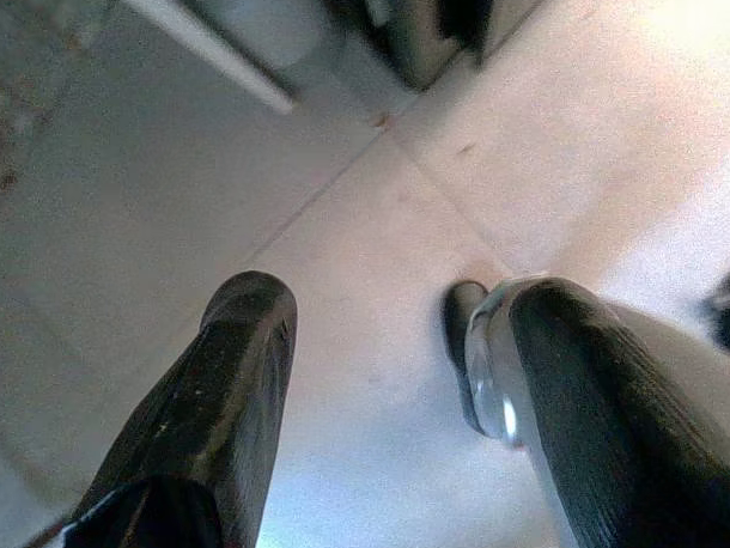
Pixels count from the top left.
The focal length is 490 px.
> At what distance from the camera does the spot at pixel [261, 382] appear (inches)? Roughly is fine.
3 in
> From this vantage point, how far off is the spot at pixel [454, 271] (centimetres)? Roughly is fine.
63 cm
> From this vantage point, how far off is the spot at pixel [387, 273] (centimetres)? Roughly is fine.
64 cm
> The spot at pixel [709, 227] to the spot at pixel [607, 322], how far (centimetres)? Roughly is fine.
62 cm
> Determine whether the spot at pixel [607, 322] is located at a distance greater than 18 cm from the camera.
nope
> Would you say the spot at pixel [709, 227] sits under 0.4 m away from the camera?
nope
